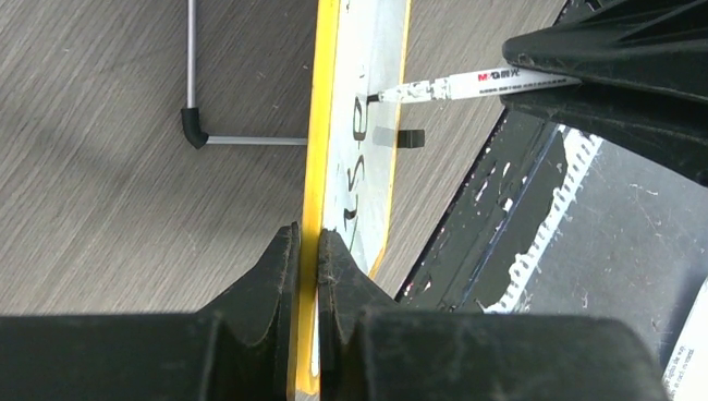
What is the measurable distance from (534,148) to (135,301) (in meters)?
0.362

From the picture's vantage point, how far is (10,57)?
0.230 metres

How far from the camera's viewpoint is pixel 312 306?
0.280ft

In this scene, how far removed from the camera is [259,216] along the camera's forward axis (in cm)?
32.1

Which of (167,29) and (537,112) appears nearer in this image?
(537,112)

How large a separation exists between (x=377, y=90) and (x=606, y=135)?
3.70 inches

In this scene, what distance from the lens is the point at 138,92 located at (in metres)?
0.266

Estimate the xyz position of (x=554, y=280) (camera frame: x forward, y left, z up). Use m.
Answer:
(0.496, -0.201, -0.080)

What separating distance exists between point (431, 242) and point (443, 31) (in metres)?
0.173

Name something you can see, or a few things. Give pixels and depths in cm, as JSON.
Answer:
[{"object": "marker", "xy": [462, 83], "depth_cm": 18.5}]

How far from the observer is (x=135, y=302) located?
287 mm

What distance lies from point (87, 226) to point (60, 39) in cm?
10.6

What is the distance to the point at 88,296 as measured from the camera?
0.271m

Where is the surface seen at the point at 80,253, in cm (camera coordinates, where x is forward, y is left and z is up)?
(26.5, 16.2, -3.1)

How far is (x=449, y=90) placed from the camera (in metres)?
0.187

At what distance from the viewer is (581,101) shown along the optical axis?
17.2cm

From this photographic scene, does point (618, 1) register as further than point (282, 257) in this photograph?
Yes

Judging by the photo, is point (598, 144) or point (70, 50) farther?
point (598, 144)
